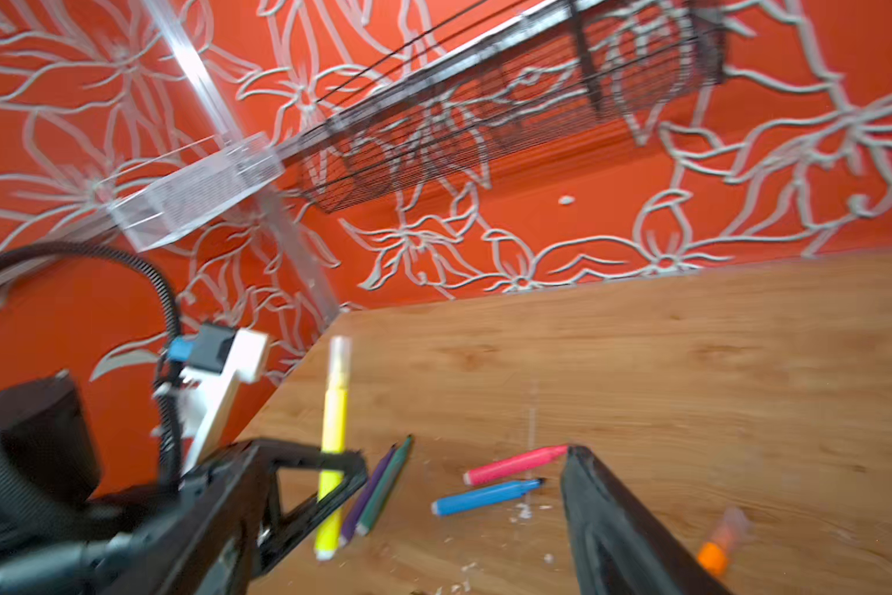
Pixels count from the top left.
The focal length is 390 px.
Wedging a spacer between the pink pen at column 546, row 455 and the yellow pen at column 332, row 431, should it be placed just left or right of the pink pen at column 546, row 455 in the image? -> Left.
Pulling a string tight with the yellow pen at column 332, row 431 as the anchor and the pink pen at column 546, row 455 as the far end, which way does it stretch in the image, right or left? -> Right.
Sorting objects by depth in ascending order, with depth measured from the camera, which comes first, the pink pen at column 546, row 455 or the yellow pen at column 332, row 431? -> The yellow pen.
